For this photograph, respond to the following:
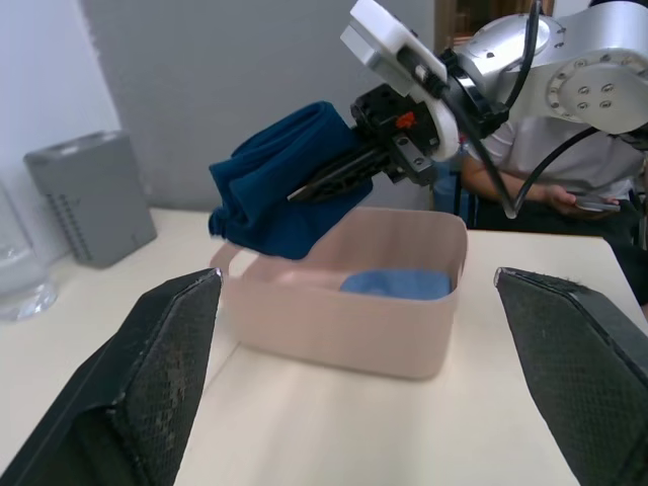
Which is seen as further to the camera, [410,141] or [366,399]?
[366,399]

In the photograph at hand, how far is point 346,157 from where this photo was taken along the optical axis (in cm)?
25.1

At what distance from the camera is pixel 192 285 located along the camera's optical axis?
0.08m

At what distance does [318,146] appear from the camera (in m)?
0.24

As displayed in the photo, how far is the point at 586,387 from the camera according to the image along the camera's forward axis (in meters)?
0.07

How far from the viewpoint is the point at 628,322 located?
2.63 inches

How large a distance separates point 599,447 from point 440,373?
1.024 feet

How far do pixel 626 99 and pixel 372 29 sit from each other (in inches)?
6.92

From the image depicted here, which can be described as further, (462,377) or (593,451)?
(462,377)

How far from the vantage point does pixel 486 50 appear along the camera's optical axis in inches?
10.15

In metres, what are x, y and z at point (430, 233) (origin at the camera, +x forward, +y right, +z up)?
(0.440, 0.119, 0.010)

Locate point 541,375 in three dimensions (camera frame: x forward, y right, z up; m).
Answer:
(0.084, 0.047, -0.029)

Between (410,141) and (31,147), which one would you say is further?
(31,147)

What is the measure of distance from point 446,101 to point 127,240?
570 millimetres

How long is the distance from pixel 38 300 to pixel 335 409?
1.476 ft

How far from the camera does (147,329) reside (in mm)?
67

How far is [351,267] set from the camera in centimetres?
49.7

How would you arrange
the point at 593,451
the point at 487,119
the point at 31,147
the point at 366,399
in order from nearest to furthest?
the point at 593,451, the point at 487,119, the point at 366,399, the point at 31,147

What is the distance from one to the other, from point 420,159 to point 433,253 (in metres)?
0.23

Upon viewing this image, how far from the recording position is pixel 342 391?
1.169 ft

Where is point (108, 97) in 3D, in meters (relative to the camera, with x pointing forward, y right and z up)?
(0.738, -0.402, 0.271)

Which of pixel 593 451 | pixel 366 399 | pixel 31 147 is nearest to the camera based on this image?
pixel 593 451

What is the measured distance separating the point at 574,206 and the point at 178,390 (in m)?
1.11
